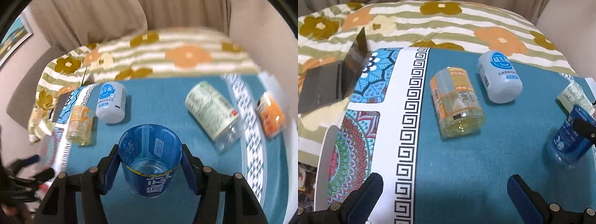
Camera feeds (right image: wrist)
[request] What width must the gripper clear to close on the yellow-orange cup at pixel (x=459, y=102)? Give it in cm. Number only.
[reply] 5.4
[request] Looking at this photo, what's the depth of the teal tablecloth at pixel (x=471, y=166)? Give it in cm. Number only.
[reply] 20.1
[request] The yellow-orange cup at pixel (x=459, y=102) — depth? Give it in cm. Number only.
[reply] 17.1
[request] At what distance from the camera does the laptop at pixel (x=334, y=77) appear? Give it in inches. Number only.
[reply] 19.0
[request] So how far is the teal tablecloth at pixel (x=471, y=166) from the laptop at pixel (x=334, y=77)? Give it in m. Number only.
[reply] 0.643
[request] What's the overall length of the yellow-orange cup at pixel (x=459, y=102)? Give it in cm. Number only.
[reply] 9.7
